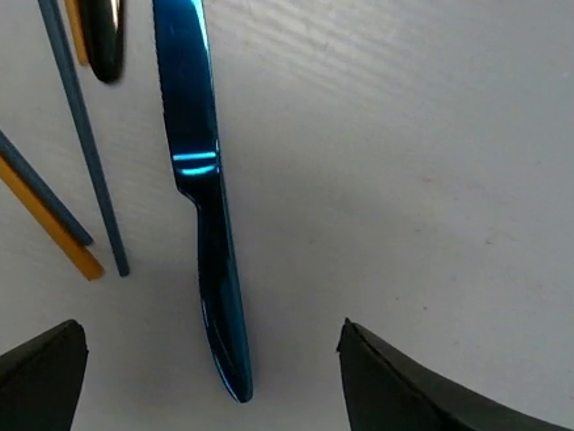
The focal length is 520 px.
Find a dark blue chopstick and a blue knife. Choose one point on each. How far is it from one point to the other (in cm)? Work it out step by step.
Dark blue chopstick: pixel (54, 36), depth ~ 18.7 cm
Blue knife: pixel (185, 71), depth ~ 19.0 cm
Offset in the image plane ~ 4.9 cm
Depth offset = 19.0 - 18.7 = 0.3 cm
Total distance = sqrt(offset in the image plane**2 + depth offset**2) = sqrt(4.9**2 + 0.3**2) = 4.9 cm
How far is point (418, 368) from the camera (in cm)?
10.5
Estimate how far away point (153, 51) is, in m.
0.189
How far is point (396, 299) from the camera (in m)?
0.226
